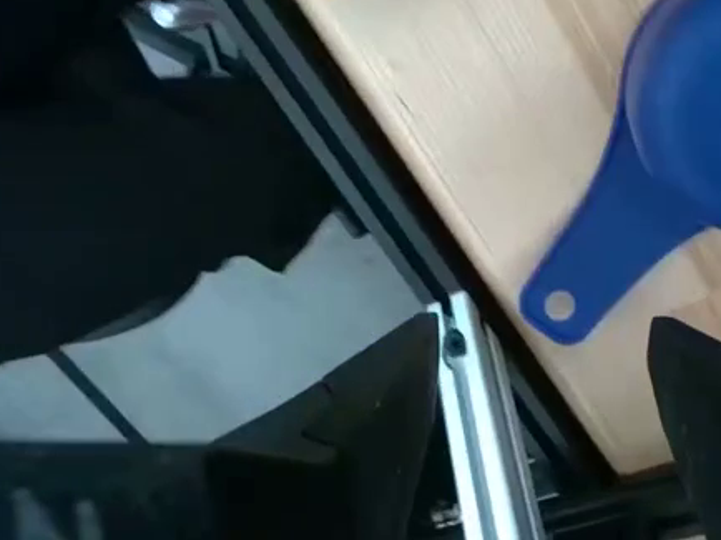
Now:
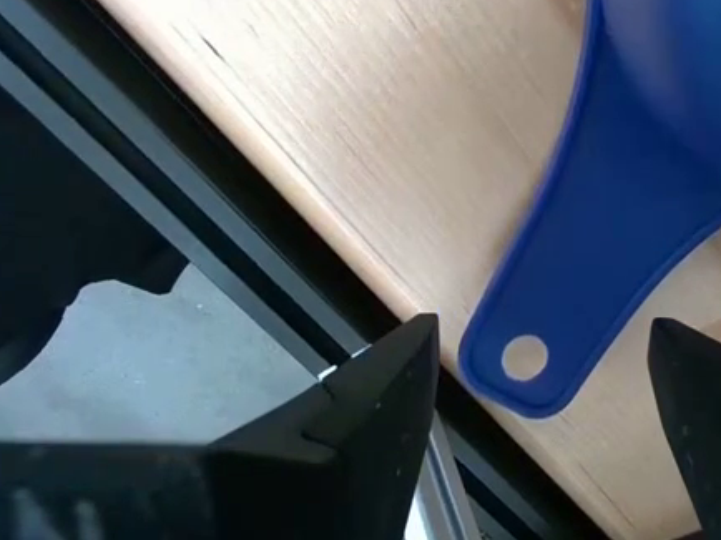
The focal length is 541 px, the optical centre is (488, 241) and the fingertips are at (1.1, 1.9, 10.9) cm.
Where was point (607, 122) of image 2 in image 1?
[623, 167]
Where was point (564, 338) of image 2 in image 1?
[587, 297]
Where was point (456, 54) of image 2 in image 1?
[538, 119]
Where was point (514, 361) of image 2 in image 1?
[552, 306]
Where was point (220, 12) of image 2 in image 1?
[410, 83]
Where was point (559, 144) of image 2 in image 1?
[593, 178]
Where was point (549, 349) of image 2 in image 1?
[576, 302]
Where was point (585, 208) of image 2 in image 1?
[606, 217]
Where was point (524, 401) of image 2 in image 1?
[555, 332]
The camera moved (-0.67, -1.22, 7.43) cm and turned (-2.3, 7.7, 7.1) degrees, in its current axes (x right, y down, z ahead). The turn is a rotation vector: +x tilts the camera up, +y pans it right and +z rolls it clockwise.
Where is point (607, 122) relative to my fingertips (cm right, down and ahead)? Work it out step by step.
Match in image 1: (623, 167)
Lens distortion: small
Corrected for the turn = (623, 167) rotated by (2.3, -7.7, -7.1) degrees = (537, 135)
Disparity in x = 537 − 607 = -70 px
Pixels from centre = 537 − 488 = 49 px
Depth = (focal length × move right − pixels from centre × move ahead) / disparity = (541 × (-0.67) − 49 × 7.43) / (-70) = (-362.47 − 364.07) / (-70) = -726.54 / (-70) = 10.4 cm
Right of the camera = (x − centre x) × depth / focal length = (607 − 488) × 10.4 / 541 = 2.3 cm
Down from the camera = (y − centre y) × depth / focal length = (122 − 241) × 10.4 / 541 = -2.3 cm
Offset = (right, down, depth) − fingertips = (2.3, -2.3, 10.4) − (1.1, 1.9, 10.9) = (1.2, -4.2, -0.5) cm
If I closed now, would that point be between the fingertips? no
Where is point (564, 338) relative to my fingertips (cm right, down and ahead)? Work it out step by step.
Match in image 1: (587, 297)
Lens distortion: small
Corrected for the turn = (587, 297) rotated by (2.3, -7.7, -7.1) degrees = (518, 266)
Disparity in y = 266 − 338 = -72 px
Pixels from centre = 266 − 241 = 25 px
Depth = (focal length × move down − pixels from centre × move ahead) / disparity = (541 × (-1.22) − 25 × 7.43) / (-72) = (-660.02 − 185.75) / (-72) = -845.77 / (-72) = 11.7 cm
Right of the camera = (x − centre x) × depth / focal length = (564 − 488) × 11.7 / 541 = 1.6 cm
Down from the camera = (y − centre y) × depth / focal length = (338 − 241) × 11.7 / 541 = 2.1 cm
Offset = (right, down, depth) − fingertips = (1.6, 2.1, 11.7) − (1.1, 1.9, 10.9) = (0.5, 0.2, 0.8) cm
If I closed now, would that point be between the fingertips? maybe
